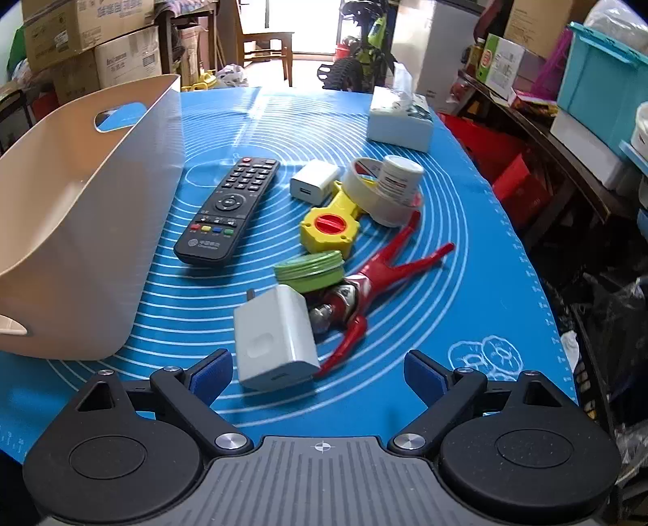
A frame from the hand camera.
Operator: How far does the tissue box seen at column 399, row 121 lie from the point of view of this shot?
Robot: about 36 cm
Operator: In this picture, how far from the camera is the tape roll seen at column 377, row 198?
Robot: about 25 cm
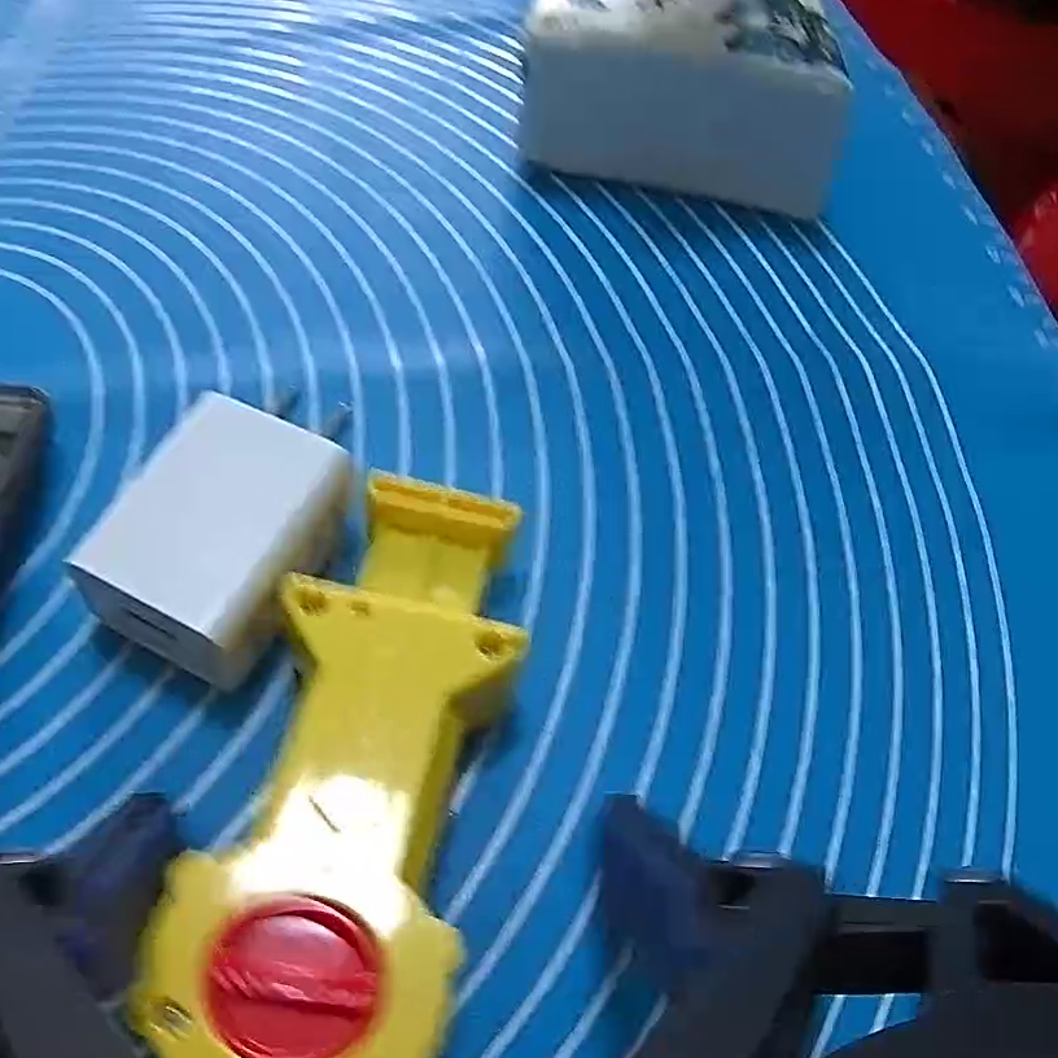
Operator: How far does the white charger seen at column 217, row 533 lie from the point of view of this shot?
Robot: about 17 cm
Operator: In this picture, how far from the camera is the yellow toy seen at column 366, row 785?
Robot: about 13 cm
